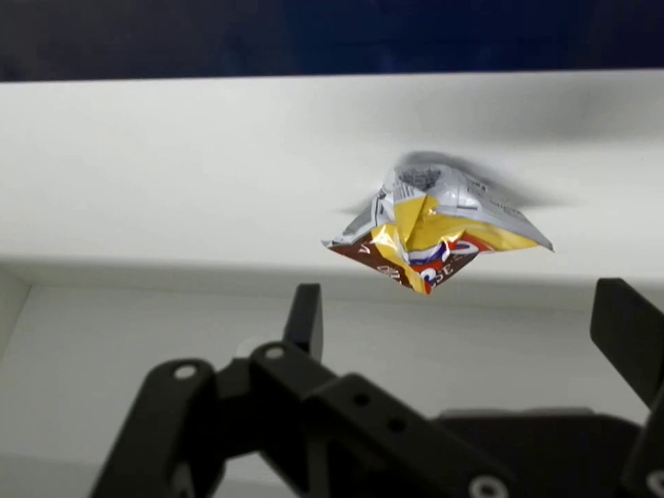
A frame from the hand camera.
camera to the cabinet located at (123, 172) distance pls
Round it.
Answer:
Somewhere near 37 centimetres.
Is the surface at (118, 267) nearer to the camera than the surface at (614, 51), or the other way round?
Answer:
Closer: the surface at (614, 51)
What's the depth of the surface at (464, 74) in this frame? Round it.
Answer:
Depth: 25 centimetres.
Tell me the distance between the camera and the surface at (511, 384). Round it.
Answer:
Its depth is about 48 centimetres.
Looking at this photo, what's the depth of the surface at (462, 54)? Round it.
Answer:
It's roughly 25 centimetres from the lens.
